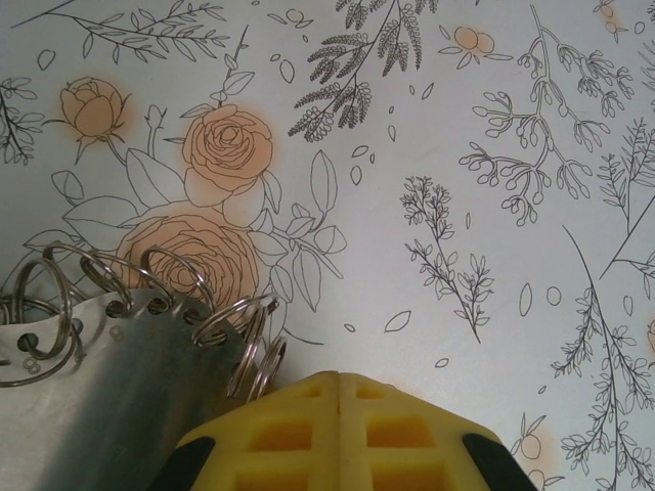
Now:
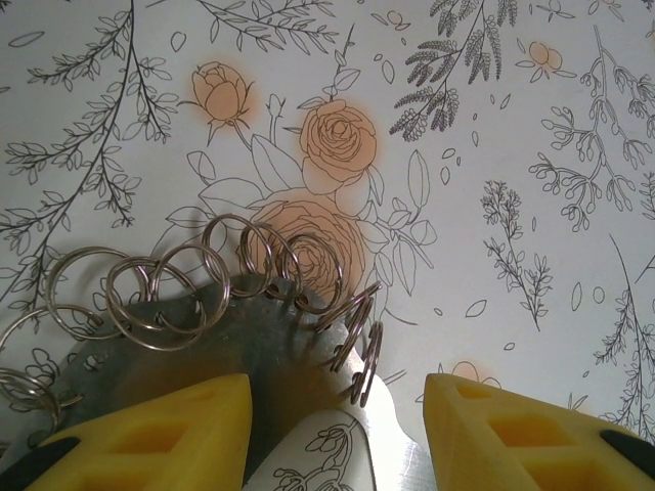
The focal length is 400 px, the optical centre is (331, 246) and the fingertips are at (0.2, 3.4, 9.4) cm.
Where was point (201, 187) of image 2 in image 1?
[66, 209]
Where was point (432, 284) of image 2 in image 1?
[342, 297]
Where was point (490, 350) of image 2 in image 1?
[418, 368]
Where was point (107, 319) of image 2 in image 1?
out of view
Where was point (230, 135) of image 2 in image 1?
[102, 151]
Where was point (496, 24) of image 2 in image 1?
[414, 12]
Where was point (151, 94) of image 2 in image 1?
[13, 115]
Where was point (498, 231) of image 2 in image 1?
[424, 232]
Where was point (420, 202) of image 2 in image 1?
[325, 206]
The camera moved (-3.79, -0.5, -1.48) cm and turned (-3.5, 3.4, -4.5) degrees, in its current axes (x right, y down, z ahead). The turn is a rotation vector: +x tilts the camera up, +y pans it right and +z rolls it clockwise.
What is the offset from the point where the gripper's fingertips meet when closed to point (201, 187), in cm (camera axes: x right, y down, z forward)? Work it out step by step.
Match in image 1: (66, 209)
Lens distortion: small
Without the rotation = (66, 209) rotated by (3.5, -3.4, 4.5) degrees = (33, 159)
Parallax in x = 33 - 201 = -168 px
Pixels from centre = 33 - 331 = -298 px
Depth = (focal length * move right - pixels from centre * move ahead) / parallax = (400 * (-3.79) - (-298) * (-1.48)) / (-168) = (-1516 - 441.04) / (-168) = -1957.04 / (-168) = 11.6 cm
Right of the camera = (x - centre x) * depth / focal length = (201 - 331) * 11.6 / 400 = -3.8 cm
Down from the camera = (y - centre y) * depth / focal length = (187 - 246) * 11.6 / 400 = -1.7 cm
From the fingertips = (right, down, depth) - fingertips = (-3.8, -1.7, 11.6) - (0.2, 3.4, 9.4) = (-4.0, -5.1, 2.2) cm
Is that point where the fingertips would close? no
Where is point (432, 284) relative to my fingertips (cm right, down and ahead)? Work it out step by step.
Match in image 1: (342, 297)
Lens distortion: small
Without the rotation = (342, 297) rotated by (3.5, -3.4, 4.5) degrees = (315, 272)
Parallax in x = 315 - 432 = -117 px
Pixels from centre = 315 - 331 = -16 px
Depth = (focal length * move right - pixels from centre * move ahead) / parallax = (400 * (-3.79) - (-16) * (-1.48)) / (-117) = (-1516 - 23.68) / (-117) = -1539.68 / (-117) = 13.2 cm
Right of the camera = (x - centre x) * depth / focal length = (432 - 331) * 13.2 / 400 = 3.3 cm
Down from the camera = (y - centre y) * depth / focal length = (284 - 246) * 13.2 / 400 = 1.3 cm
From the fingertips = (right, down, depth) - fingertips = (3.3, 1.3, 13.2) - (0.2, 3.4, 9.4) = (3.1, -2.1, 3.8) cm
Is that point where the fingertips would close? no
